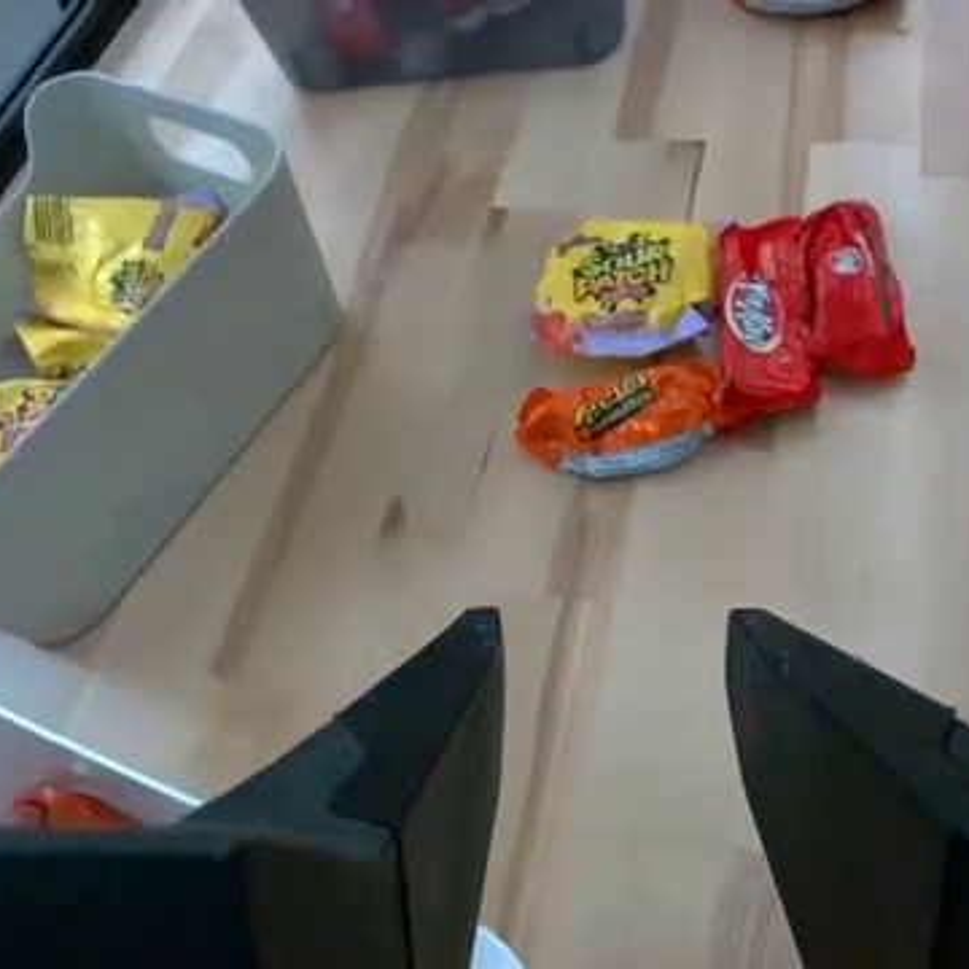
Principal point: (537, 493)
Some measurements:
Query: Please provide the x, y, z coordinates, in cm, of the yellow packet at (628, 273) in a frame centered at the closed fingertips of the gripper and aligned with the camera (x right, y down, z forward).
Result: (2.4, -10.3, 22.3)
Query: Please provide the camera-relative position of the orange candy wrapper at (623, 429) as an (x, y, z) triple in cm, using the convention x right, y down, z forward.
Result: (2.9, -2.1, 29.4)
